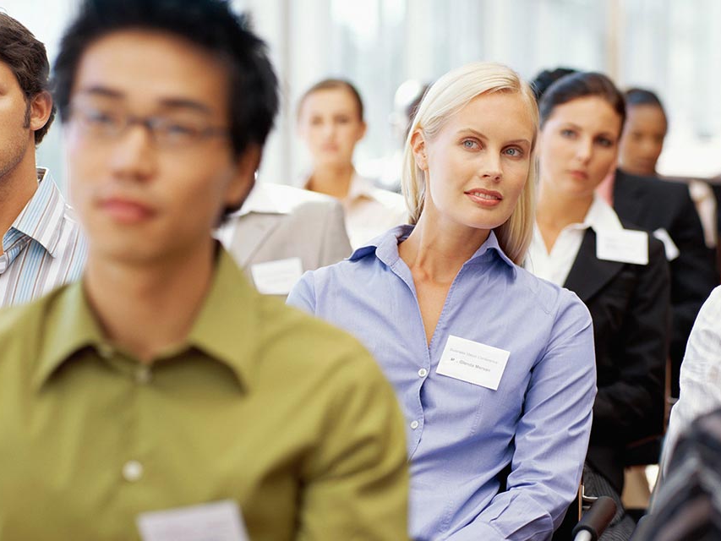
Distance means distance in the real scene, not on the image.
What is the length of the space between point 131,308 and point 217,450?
22 centimetres

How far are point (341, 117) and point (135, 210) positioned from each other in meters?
3.52

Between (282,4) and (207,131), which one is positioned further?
(282,4)

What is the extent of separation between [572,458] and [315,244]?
144 cm

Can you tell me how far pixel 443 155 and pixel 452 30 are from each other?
5.42 meters

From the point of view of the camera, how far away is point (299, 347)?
4.17 ft

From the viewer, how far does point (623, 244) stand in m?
3.11

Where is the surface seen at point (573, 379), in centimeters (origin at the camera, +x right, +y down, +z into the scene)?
(47, 24, 213)

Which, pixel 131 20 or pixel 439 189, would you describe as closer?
pixel 131 20

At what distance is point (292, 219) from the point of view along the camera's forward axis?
11.0 ft

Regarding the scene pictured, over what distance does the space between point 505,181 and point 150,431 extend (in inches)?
49.9

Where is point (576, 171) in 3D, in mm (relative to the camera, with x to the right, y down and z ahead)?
(737, -338, 3269)

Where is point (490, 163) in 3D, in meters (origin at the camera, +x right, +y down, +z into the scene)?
(0.30, -0.25, 2.23)

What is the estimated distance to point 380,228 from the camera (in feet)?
13.7

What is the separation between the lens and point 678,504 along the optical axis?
1172mm

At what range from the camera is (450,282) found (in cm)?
229

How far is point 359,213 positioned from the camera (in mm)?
4321

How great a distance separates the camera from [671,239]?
403cm

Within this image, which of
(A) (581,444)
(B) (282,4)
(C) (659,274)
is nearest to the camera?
(A) (581,444)

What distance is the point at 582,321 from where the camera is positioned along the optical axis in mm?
2200

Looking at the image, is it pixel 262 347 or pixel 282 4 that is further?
pixel 282 4

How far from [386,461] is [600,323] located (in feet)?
6.13

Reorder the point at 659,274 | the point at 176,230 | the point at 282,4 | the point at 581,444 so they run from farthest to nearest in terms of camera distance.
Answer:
the point at 282,4 → the point at 659,274 → the point at 581,444 → the point at 176,230
